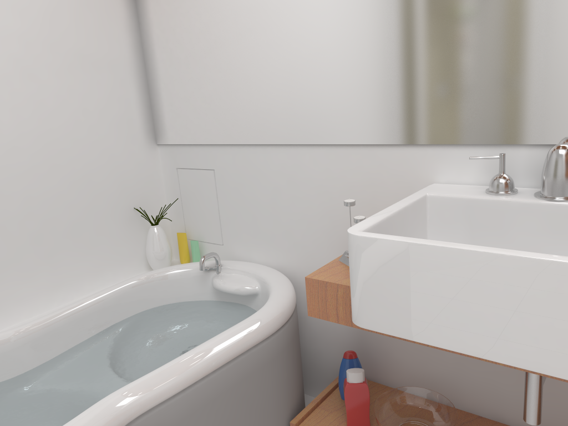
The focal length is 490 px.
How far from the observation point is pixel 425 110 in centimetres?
144

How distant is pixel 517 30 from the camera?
4.09 feet

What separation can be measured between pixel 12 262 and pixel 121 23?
1.04 m

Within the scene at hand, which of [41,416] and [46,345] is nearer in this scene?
[41,416]

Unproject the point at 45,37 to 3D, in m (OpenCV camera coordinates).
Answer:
(-0.87, -0.64, 1.79)

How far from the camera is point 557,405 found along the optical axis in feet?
4.68

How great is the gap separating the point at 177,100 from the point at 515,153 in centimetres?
134

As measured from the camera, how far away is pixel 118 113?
2059 millimetres

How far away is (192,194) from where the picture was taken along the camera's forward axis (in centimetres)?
217

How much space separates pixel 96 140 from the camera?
1988 mm

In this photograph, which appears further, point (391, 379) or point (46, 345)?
point (391, 379)

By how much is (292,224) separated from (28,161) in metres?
0.99

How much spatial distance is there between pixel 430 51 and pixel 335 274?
0.69 metres

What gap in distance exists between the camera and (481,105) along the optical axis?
4.41ft

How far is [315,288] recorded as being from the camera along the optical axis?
1.40m

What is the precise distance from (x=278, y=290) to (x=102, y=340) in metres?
0.65

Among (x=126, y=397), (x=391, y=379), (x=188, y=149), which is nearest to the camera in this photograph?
(x=126, y=397)

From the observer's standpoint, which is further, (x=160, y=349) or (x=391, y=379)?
(x=391, y=379)

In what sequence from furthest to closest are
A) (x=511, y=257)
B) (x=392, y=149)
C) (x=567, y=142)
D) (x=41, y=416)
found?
(x=392, y=149)
(x=41, y=416)
(x=567, y=142)
(x=511, y=257)

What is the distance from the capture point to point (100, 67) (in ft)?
6.48

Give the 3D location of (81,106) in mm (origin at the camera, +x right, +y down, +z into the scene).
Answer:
(-793, -418, 1924)

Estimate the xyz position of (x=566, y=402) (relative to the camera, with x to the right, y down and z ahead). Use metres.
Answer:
(0.81, 0.54, 1.41)

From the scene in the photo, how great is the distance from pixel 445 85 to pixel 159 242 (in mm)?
1339
